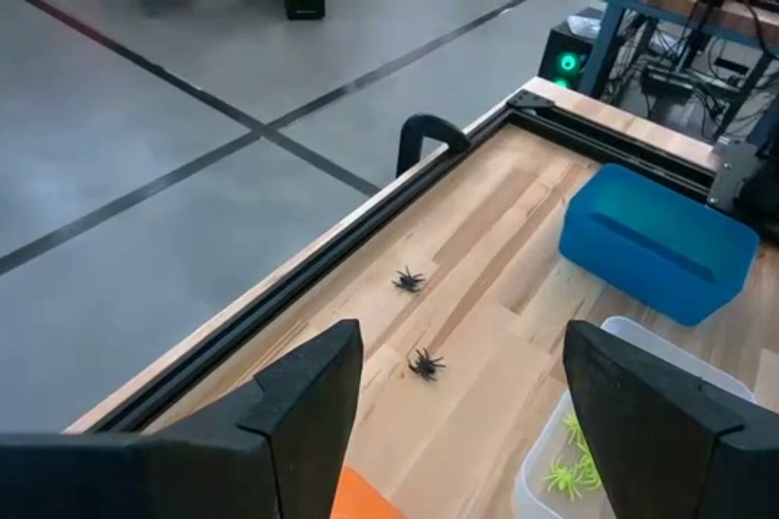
- What distance is the black frame rail seen at <322, 253> from the camera at? Answer in mm. Just the number.
= 488
- What's the lateral misalignment of the black frame rail seen at <322, 253> relative to the jaws? Answer in mm. Just the number. Positive means right.
= -119
